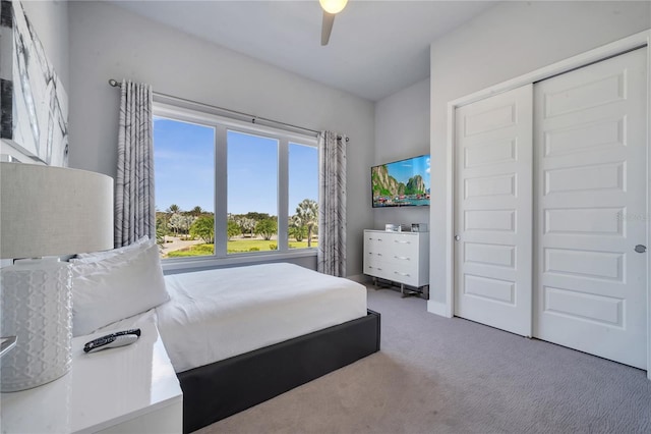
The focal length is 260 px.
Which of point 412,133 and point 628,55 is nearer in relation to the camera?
point 628,55

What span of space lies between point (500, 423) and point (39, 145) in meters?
3.07

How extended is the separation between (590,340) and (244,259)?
11.4ft

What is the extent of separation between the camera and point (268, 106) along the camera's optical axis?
11.7 feet

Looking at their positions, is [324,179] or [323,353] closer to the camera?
[323,353]

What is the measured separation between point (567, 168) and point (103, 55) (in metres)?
4.35

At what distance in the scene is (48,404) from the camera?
0.70m

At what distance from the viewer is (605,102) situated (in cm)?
204

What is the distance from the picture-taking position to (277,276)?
2320 mm

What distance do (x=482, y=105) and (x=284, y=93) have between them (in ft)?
8.15

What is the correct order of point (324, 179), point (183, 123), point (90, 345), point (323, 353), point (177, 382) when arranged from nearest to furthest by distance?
1. point (177, 382)
2. point (90, 345)
3. point (323, 353)
4. point (183, 123)
5. point (324, 179)

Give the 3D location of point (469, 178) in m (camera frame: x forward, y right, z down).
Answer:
(2.84, 1.55, -0.41)

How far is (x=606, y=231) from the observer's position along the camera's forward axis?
6.71 ft

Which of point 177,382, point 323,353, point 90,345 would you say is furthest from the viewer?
point 323,353

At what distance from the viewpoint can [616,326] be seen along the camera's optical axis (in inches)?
78.9

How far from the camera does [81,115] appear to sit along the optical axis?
2467mm

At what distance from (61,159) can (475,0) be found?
3913 millimetres

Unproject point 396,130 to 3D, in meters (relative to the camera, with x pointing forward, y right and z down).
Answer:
(4.32, 1.16, -1.41)

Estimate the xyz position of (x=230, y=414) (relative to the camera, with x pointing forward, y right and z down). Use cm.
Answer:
(148, -54, 111)

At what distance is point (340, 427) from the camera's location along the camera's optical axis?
141 centimetres

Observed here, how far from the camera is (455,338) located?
8.00 feet

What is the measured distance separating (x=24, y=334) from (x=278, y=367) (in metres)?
1.20

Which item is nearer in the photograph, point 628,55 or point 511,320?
point 628,55
